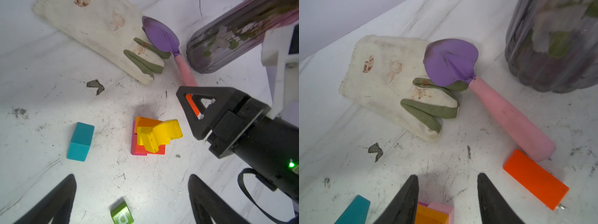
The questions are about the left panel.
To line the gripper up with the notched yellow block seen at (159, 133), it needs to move 0.042 m right.
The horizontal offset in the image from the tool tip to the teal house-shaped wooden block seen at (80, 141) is 0.079 m left.
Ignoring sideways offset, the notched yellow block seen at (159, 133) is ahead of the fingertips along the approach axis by 0.099 m.
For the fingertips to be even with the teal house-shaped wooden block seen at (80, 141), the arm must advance 0.093 m.
